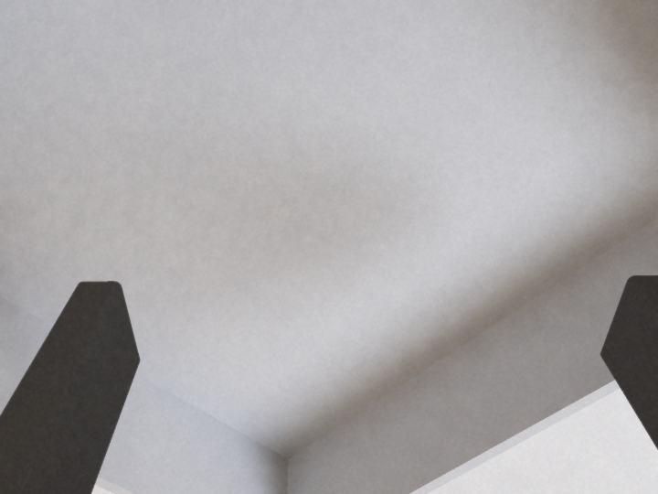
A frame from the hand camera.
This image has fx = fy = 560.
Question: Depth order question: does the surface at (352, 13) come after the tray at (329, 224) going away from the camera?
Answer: no

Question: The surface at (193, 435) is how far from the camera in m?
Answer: about 0.173m

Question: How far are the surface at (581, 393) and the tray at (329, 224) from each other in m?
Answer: about 0.073m

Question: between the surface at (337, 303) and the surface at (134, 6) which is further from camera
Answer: the surface at (337, 303)

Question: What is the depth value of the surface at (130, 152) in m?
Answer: about 0.130m

